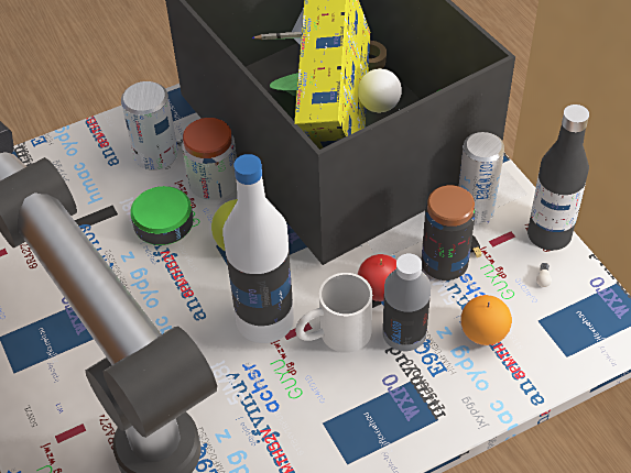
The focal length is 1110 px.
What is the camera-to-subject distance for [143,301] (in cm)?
147.0

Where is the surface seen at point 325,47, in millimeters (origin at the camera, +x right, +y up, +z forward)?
(12, 237, 1392)

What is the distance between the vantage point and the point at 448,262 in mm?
1440

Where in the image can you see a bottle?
[258, 259]

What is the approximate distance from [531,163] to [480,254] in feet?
2.797

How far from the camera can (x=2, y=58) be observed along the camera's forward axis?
2.785 metres

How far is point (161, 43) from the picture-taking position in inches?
110.35

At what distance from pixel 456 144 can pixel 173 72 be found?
139.2cm

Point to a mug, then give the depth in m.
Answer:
(341,326), 1.366 m

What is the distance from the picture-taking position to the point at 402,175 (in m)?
1.461

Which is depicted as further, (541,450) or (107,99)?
(107,99)

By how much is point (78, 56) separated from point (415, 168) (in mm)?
1546

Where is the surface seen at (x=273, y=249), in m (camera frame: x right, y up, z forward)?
(-0.048, -0.015, 1.283)

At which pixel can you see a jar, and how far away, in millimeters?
(447,232), 1393 millimeters

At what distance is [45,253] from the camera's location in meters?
1.217

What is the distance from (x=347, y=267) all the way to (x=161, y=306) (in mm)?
255

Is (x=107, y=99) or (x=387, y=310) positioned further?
(x=107, y=99)

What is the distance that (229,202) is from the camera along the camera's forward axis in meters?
1.488

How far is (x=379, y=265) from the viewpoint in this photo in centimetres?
142.6
